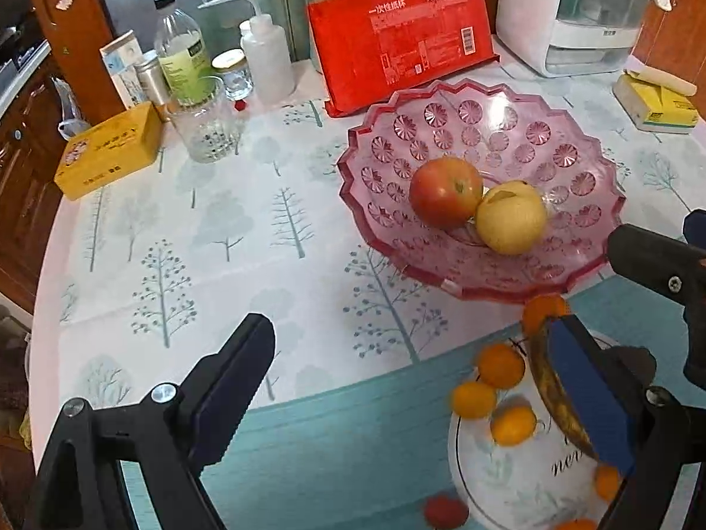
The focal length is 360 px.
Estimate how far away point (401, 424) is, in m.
0.259
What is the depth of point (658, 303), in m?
0.318
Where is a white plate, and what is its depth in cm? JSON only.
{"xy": [528, 487], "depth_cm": 22.4}
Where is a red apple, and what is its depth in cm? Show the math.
Location: (446, 188)
Edge pixels: (429, 224), (460, 158)
Size in the image = sqrt((460 - 429)**2 + (224 - 158)**2) = 73 px
True size ~ 7.0 cm
Distance from the camera = focal length * true size / size in the image = 360 * 7.0 / 73 = 34.5 cm
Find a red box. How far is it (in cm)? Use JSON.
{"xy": [407, 33], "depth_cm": 42.9}
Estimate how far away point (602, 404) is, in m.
0.074
